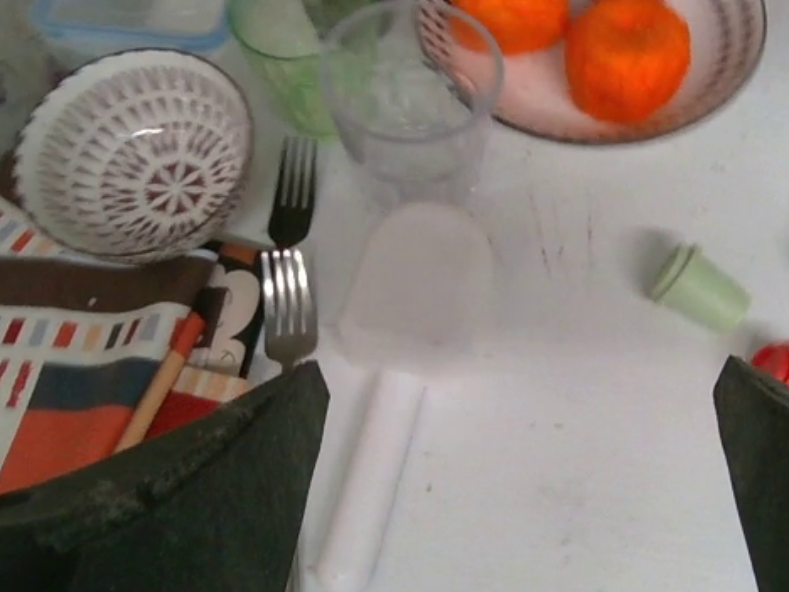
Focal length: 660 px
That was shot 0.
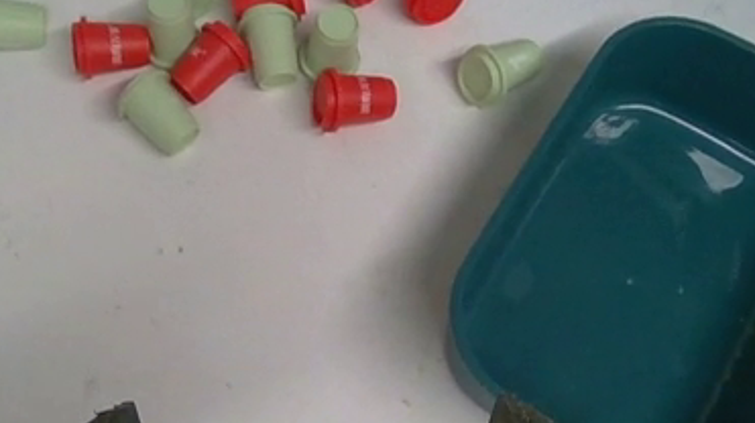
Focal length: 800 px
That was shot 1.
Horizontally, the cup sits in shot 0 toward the right.
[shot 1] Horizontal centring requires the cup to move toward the left.
